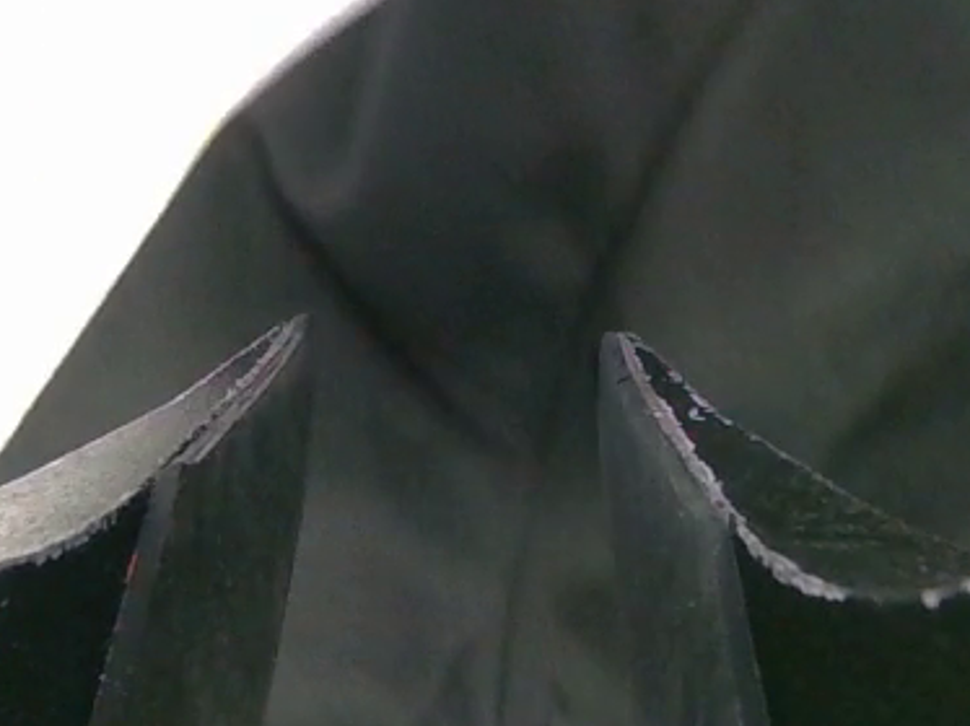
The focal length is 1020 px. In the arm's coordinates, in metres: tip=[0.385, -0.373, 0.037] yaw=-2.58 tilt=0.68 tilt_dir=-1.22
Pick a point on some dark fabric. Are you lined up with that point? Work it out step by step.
Dark fabric: pixel (849, 40)
Spot straight below the gripper: (446, 322)
Offset right in the picture ≈ 0.065 m
Offset up in the picture ≈ 0.044 m
Picture right, in the arm's axes = (cos(yaw), sin(yaw)) = (cos(-2.58), sin(-2.58)) = (-0.846, -0.533)
Picture up, in the arm's axes = (-sin(yaw), cos(yaw)) = (0.533, -0.846)
Move = offset right × picture right + offset up × picture up = 0.065 × (-0.846, -0.533) + 0.044 × (0.533, -0.846) = (-0.032, -0.072) m
Goal = tip + move = (0.385, -0.373) + (-0.032, -0.072) = (0.353, -0.445) m
Length of the move = √((-0.032)² + (-0.072)²) = 0.079 m
Lined up (within 0.02 m)? 0.079 ≥ 0.02, so no
